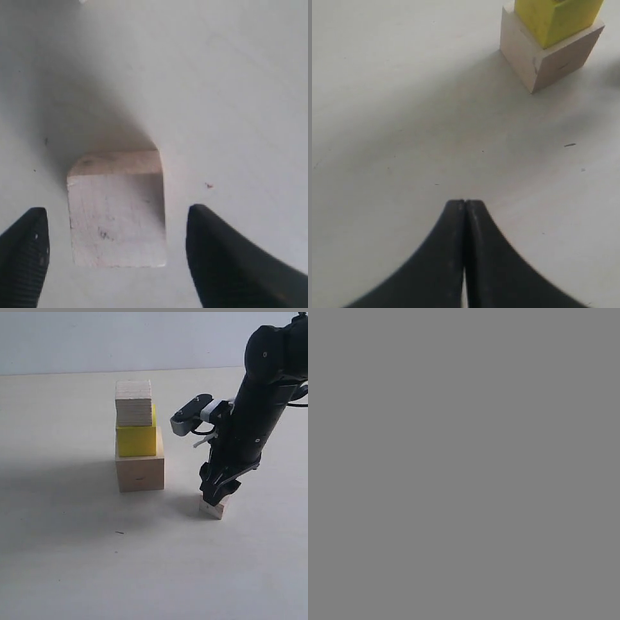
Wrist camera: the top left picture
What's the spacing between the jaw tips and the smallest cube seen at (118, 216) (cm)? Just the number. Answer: 0.8
